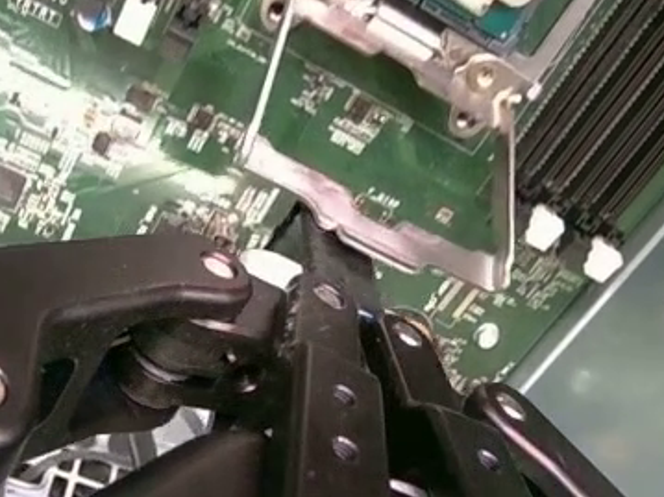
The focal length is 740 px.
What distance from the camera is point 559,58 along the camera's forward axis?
19.1 cm

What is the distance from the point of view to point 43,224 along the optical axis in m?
0.197

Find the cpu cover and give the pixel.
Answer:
[394, 226]

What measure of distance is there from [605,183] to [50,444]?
0.549ft

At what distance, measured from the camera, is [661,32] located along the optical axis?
18.9 centimetres

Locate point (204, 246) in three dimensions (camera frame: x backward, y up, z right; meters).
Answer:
(-0.118, 0.000, -0.021)

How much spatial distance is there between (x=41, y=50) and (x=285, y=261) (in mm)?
88

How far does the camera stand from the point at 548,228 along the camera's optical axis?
19.4 centimetres

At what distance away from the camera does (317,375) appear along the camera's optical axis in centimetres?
9.3

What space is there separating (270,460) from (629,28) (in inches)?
6.07

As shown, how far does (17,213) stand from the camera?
0.195m

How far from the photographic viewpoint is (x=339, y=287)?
0.437ft

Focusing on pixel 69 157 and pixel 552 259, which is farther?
pixel 552 259

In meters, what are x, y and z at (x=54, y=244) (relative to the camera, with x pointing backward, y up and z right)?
(-0.096, 0.001, -0.037)

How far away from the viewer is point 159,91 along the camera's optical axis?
0.606 ft

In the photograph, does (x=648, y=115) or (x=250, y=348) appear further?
(x=648, y=115)

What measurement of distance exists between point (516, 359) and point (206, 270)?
14.8cm
